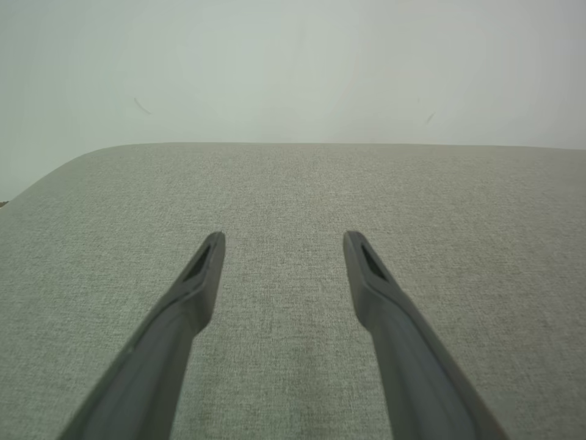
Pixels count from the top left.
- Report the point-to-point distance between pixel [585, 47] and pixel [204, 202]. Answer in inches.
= 28.5
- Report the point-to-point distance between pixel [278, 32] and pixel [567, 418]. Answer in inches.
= 23.1
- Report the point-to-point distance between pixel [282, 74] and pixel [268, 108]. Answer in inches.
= 2.5
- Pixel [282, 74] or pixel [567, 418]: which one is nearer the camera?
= pixel [567, 418]
